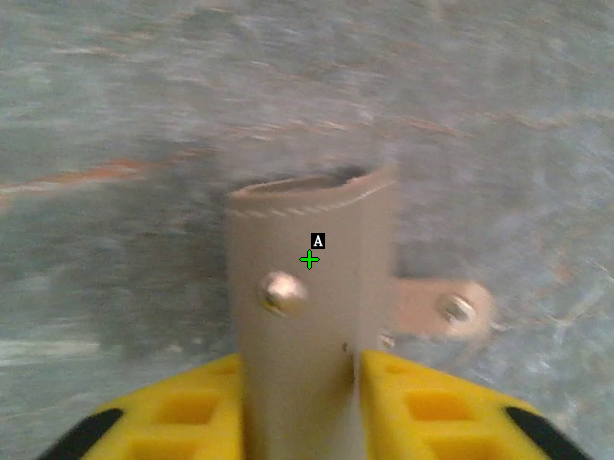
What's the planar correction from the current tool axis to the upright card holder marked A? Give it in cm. 0.1 cm left, 3.9 cm up.
